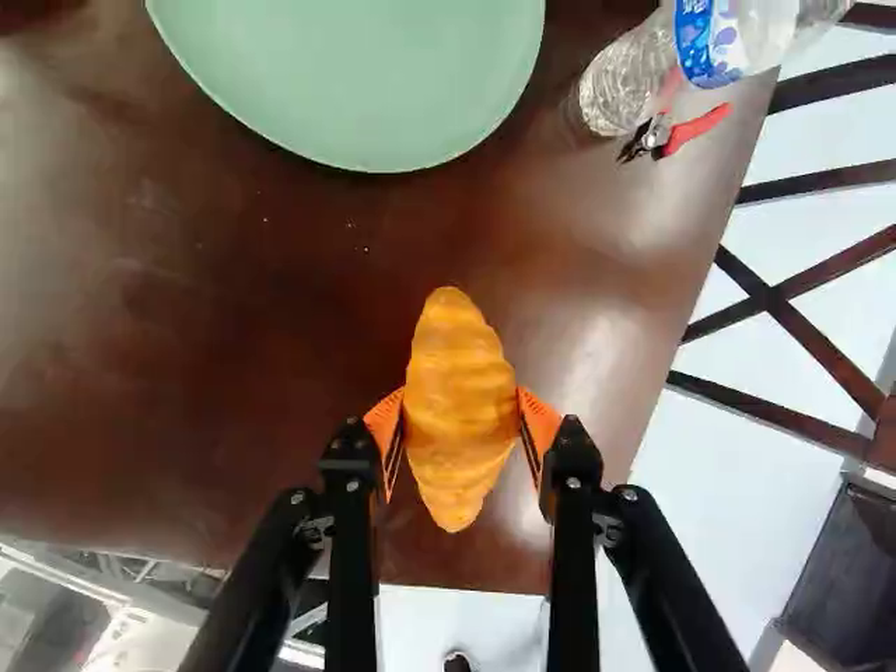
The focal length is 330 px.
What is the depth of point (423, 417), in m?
0.165
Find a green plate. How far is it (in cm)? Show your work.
Location: (361, 84)
Endpoints: (200, 86), (524, 86)
Apparent size = 524 - 200 = 324 px
Actual size: about 21.0 cm
Distance from the camera = focal length * actual size / apparent size = 330 * 21.0 / 324 = 21.4 cm
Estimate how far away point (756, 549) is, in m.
1.666
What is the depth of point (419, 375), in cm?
16.5
